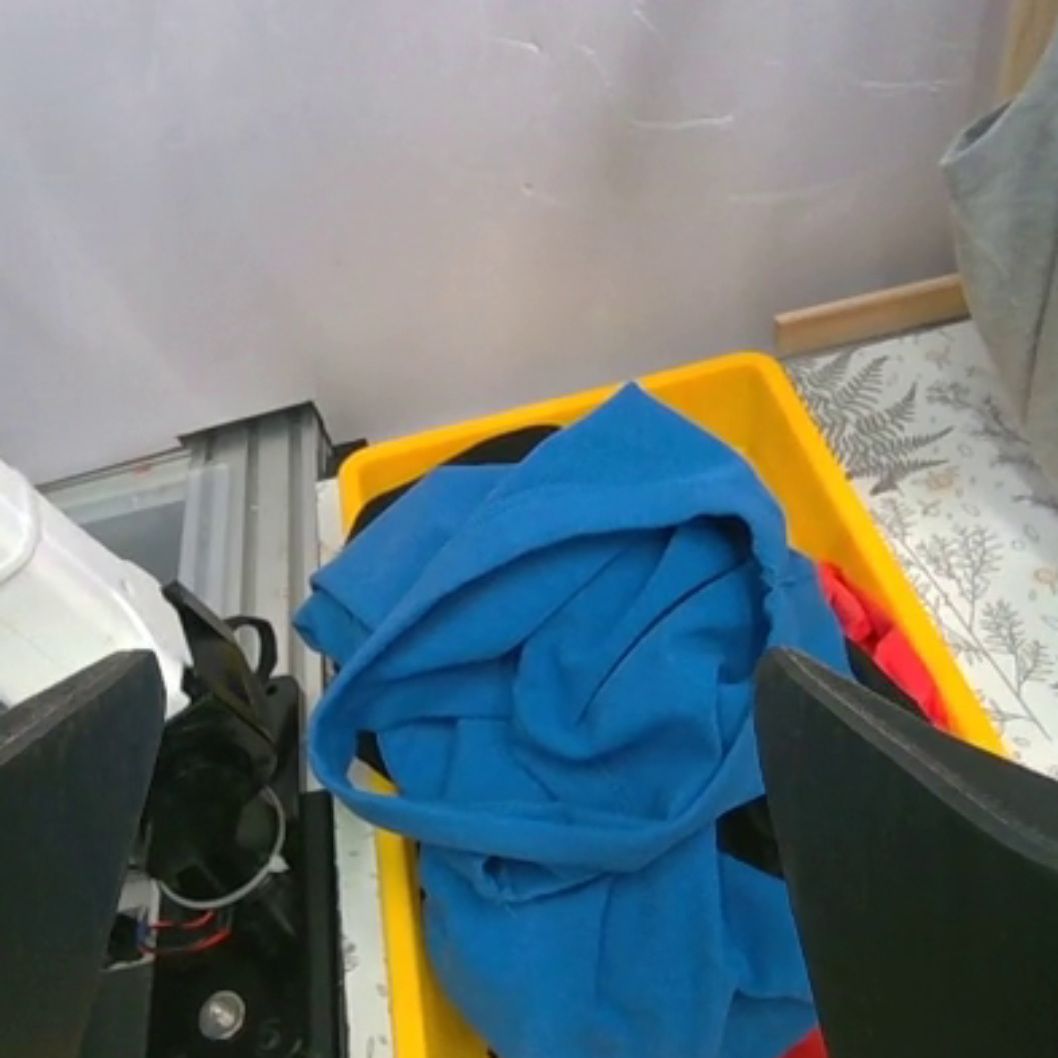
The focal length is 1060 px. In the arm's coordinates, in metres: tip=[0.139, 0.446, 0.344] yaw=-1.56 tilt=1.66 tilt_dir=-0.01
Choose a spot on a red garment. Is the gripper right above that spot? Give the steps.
Red garment: at (884, 636)
Where the gripper would land: below the image
Gap right in the image ≈ 0.127 m
Gap up in the image ≈ 0.193 m
Image right, in the arm's axes = (cos(yaw), sin(yaw)) = (cos(-1.56), sin(-1.56)) = (0.011, -1.000)
Image up, in the arm's axes = (-sin(yaw), cos(yaw)) = (1.000, 0.011)
Move = gap right · image right + gap up · image up = 0.127 · (0.011, -1.000) + 0.193 · (1.000, 0.011) = (0.194, -0.125) m
Goal = tip + move = (0.139, 0.446) + (0.194, -0.125) = (0.333, 0.321) m
Length of the move = √(0.194² + (-0.125)²) = 0.231 m
Lined up (within 0.02 m)? 0.231 ≥ 0.02, so no
